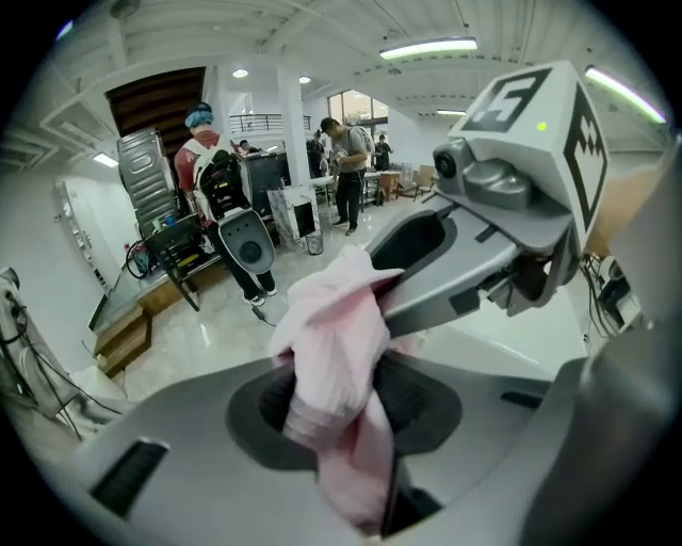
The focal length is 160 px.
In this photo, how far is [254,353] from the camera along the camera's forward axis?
98.9cm

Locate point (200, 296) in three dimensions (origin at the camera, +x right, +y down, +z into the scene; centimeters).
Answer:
(-160.4, 27.9, 146.9)

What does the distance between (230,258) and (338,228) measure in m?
1.888

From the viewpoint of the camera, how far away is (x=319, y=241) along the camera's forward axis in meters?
1.973

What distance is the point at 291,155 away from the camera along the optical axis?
1.956 metres

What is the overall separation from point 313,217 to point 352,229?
2.209ft

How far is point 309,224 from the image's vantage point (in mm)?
2100

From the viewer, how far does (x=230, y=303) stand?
139.0cm

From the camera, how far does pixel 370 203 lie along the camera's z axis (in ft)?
12.712

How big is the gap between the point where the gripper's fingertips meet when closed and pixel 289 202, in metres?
1.934

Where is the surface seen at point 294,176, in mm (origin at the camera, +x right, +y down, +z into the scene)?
(-713, -1442, 2150)

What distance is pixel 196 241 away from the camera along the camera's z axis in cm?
153.2

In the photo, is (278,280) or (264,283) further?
(278,280)

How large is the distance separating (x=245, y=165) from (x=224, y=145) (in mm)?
184

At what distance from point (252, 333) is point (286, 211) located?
54.19 inches

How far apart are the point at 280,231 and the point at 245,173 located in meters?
1.334

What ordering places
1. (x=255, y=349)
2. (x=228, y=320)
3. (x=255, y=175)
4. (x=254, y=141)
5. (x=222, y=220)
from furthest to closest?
1. (x=254, y=141)
2. (x=255, y=175)
3. (x=228, y=320)
4. (x=255, y=349)
5. (x=222, y=220)

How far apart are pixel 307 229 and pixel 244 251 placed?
47.88 inches

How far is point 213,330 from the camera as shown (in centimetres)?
113.8

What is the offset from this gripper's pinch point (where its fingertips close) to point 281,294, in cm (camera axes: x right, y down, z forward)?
(-57.7, 15.8, 134.4)

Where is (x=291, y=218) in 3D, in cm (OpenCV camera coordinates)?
(-61.0, -65.6, 182.9)

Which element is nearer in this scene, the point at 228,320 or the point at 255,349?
the point at 255,349

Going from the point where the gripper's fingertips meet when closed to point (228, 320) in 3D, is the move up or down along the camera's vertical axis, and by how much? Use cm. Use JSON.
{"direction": "down", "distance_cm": 37.4}

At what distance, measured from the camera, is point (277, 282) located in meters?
1.614

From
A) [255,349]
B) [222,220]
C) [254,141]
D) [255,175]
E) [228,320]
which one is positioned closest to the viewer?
[222,220]

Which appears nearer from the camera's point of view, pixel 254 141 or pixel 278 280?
pixel 278 280
